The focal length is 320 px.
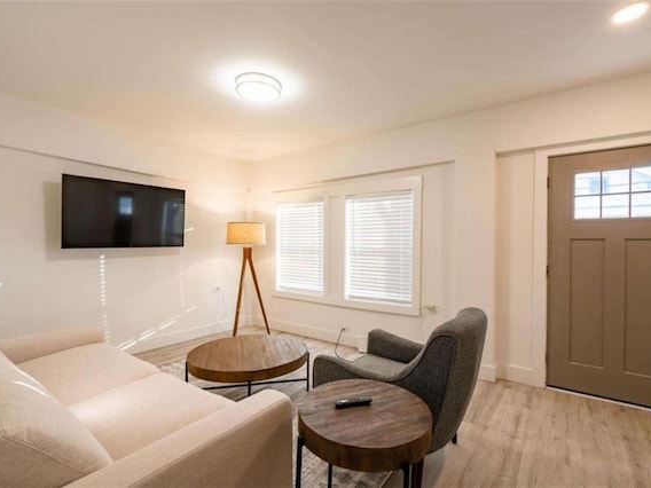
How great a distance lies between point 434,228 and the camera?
3422 mm

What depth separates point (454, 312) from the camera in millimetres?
3262

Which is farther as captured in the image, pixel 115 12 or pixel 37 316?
pixel 37 316

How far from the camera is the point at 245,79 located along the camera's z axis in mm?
2529

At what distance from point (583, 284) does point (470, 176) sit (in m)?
1.36

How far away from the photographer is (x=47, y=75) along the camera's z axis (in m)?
2.61

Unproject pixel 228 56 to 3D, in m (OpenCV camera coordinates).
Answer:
(-0.69, -1.34, 2.30)

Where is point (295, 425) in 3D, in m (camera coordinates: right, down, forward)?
(-0.21, 1.31, 2.30)

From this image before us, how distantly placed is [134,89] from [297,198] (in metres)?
2.28

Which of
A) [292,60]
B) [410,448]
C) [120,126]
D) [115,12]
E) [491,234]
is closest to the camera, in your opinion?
[410,448]

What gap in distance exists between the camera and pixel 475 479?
1.74 meters

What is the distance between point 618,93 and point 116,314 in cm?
525

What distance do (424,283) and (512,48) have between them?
2236 mm

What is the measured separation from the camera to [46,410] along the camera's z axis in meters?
1.04

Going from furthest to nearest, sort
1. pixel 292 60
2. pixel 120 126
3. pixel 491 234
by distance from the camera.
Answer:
pixel 120 126, pixel 491 234, pixel 292 60

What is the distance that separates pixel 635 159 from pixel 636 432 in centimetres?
202

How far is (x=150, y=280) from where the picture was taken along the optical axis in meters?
4.00

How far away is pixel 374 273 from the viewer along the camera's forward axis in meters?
3.91

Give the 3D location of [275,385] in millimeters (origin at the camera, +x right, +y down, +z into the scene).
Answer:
(-452, 1302, 2951)

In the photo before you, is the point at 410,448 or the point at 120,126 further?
the point at 120,126

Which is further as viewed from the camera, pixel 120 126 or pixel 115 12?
pixel 120 126

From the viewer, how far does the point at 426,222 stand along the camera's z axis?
3481 millimetres

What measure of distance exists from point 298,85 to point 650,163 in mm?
2859
